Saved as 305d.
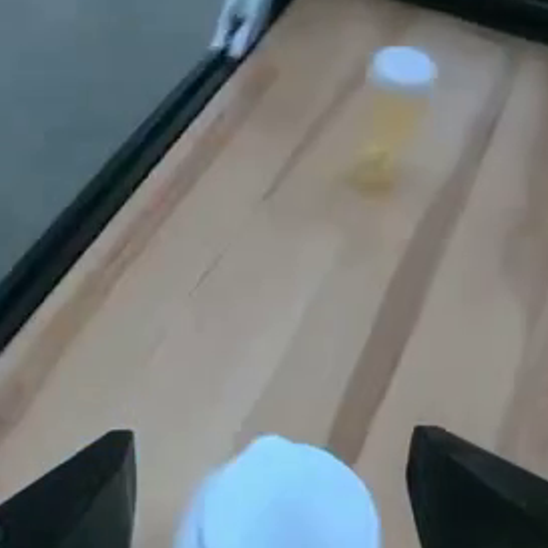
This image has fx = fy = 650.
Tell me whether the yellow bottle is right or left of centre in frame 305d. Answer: right
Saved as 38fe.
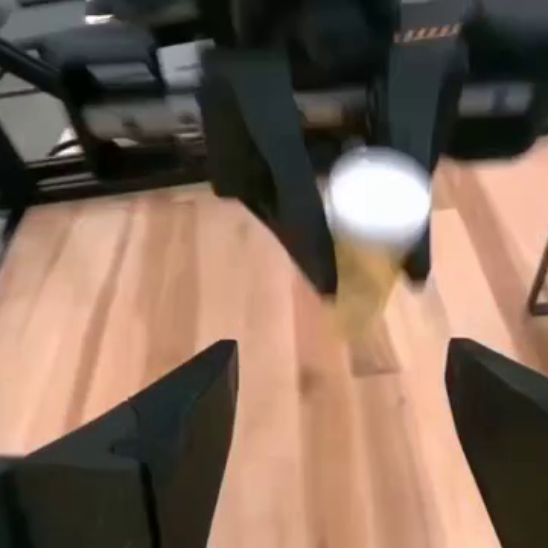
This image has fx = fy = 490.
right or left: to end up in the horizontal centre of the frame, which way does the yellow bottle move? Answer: left
